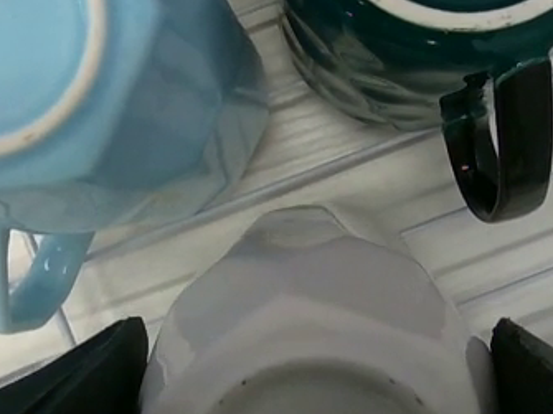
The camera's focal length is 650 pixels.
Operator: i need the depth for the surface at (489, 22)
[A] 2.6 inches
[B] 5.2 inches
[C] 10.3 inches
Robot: [B] 5.2 inches
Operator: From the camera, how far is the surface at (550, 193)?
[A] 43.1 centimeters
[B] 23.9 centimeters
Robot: [B] 23.9 centimeters
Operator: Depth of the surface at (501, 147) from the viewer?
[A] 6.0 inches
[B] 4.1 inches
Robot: [A] 6.0 inches
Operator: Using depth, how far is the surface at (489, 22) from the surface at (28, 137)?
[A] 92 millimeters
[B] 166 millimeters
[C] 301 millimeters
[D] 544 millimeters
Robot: [A] 92 millimeters
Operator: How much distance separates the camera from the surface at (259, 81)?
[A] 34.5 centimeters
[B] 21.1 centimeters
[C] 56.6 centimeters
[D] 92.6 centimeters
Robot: [B] 21.1 centimeters
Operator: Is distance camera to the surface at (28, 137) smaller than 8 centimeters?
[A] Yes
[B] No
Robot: [B] No
